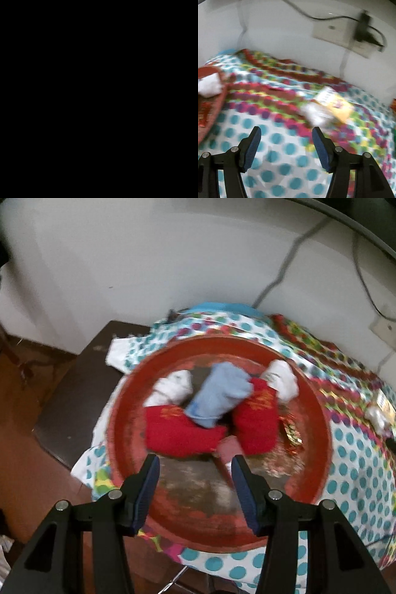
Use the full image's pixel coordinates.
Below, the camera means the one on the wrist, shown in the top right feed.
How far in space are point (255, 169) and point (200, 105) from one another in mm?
232

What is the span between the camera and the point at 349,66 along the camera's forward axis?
0.280 meters

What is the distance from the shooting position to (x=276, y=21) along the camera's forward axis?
0.826 ft

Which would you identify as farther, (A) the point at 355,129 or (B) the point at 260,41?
(B) the point at 260,41

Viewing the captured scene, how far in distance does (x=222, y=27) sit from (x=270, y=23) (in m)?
0.259

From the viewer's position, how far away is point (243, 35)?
12.21 inches

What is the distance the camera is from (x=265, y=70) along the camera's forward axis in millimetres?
316

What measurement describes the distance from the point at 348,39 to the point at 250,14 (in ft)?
1.030

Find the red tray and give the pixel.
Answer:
(215, 108)

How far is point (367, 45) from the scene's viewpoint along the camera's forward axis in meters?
0.207

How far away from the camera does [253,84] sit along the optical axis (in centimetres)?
26.6

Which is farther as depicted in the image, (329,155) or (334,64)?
(334,64)

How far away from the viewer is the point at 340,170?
5.2 centimetres

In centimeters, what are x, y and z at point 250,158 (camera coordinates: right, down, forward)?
(-3.8, 5.1, 7.2)

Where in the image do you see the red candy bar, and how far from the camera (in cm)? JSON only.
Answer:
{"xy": [204, 115], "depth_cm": 18.5}

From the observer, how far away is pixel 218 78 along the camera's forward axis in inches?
8.68

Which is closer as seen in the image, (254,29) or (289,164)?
(289,164)

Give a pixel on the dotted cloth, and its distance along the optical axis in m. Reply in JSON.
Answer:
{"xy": [279, 156], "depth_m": 0.170}

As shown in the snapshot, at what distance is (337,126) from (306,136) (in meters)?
0.079

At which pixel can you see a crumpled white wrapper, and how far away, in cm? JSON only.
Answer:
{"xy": [316, 113], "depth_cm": 19.7}

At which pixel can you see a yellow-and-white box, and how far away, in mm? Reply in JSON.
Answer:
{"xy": [334, 100], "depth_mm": 224}

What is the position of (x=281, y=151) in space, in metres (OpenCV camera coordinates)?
(-0.028, 0.097, 0.176)

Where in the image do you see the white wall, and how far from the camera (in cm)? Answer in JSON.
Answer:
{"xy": [286, 28], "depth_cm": 26.2}
